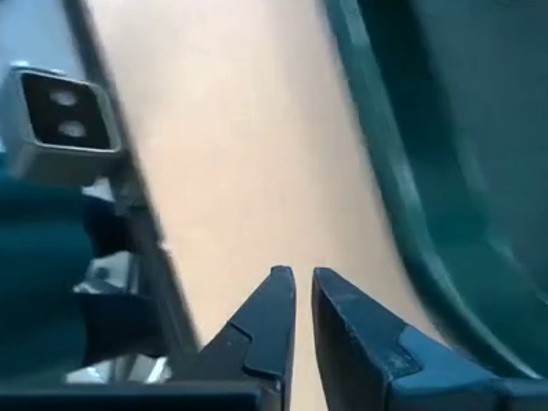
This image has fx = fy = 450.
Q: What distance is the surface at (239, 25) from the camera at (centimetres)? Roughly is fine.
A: It's 20 centimetres away.
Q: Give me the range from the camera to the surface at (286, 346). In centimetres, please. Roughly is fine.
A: 7 centimetres or so.
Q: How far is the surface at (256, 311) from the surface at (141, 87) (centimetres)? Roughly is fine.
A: My estimate is 19 centimetres.
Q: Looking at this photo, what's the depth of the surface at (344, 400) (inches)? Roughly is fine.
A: Looks like 3 inches.
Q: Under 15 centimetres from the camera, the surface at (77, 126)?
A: no
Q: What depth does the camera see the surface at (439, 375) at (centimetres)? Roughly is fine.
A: It's roughly 6 centimetres from the lens.
